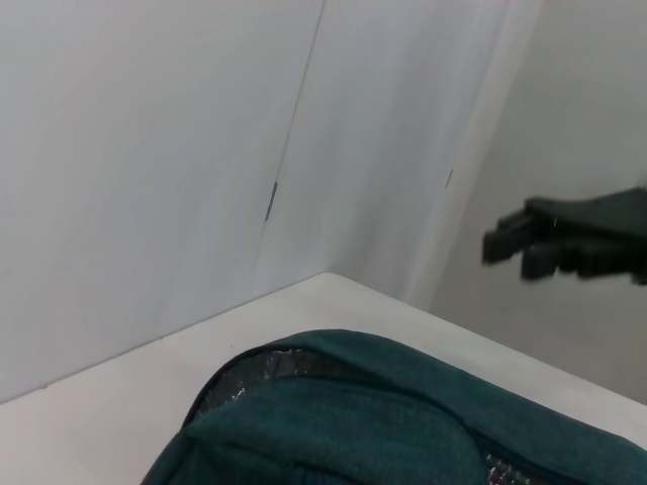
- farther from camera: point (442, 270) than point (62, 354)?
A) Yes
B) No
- A
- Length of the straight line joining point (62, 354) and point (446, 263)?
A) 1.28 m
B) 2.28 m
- A
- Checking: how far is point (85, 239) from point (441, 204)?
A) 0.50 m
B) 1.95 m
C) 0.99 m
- C
